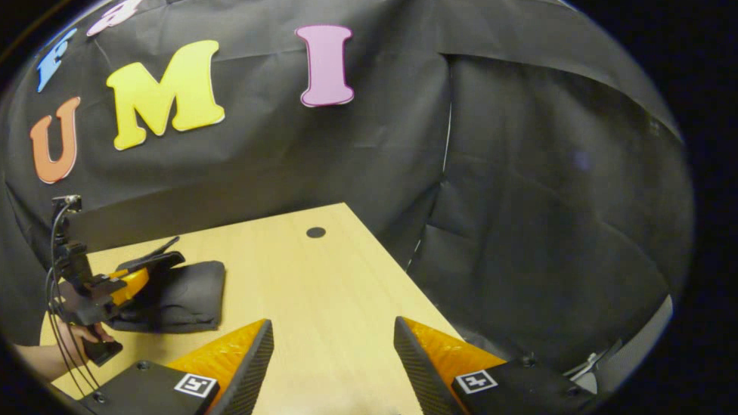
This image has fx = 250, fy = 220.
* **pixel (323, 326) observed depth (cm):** 38.9
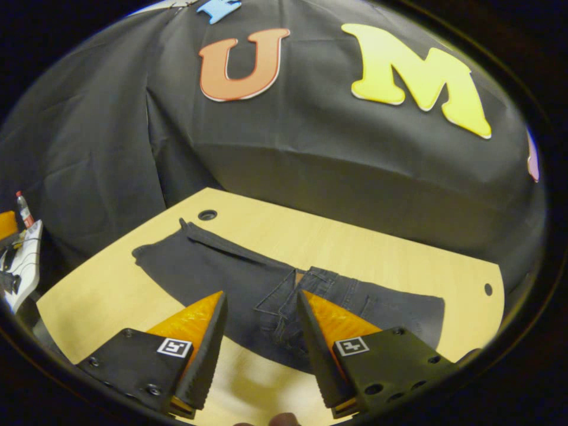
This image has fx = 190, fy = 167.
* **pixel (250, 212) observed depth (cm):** 48.9
